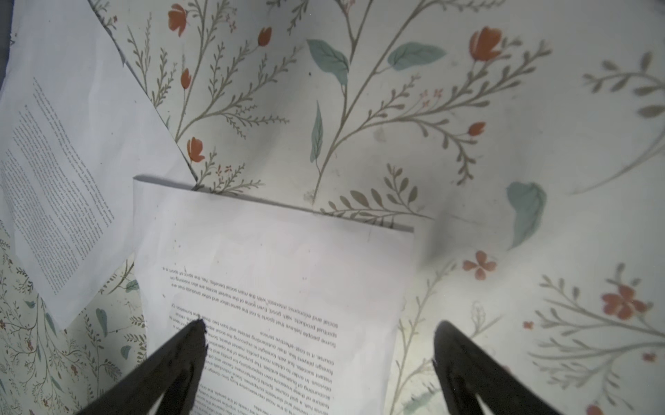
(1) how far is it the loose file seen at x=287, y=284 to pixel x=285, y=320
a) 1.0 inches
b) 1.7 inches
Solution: a
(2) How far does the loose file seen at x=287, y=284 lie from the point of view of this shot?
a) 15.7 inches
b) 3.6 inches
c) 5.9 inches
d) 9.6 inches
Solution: c
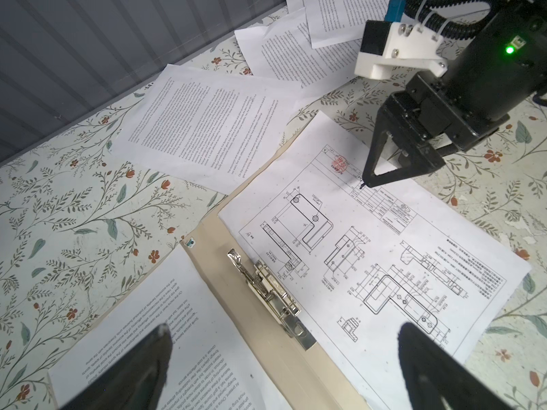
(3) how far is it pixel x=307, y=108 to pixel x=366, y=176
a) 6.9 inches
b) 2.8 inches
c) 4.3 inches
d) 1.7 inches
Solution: a
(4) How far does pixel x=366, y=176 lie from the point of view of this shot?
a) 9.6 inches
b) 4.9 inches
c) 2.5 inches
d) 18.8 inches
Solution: a
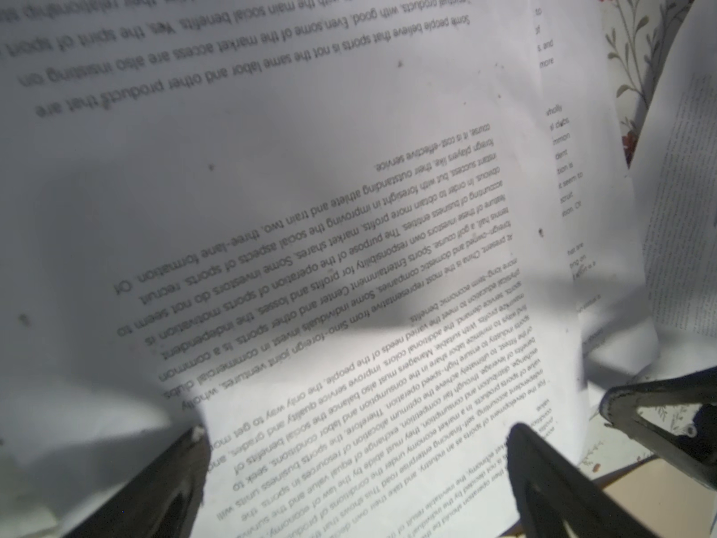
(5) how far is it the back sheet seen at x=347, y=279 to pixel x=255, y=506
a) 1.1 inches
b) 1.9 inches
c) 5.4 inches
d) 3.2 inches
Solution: d
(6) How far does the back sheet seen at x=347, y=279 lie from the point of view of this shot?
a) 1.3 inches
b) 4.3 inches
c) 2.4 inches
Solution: b
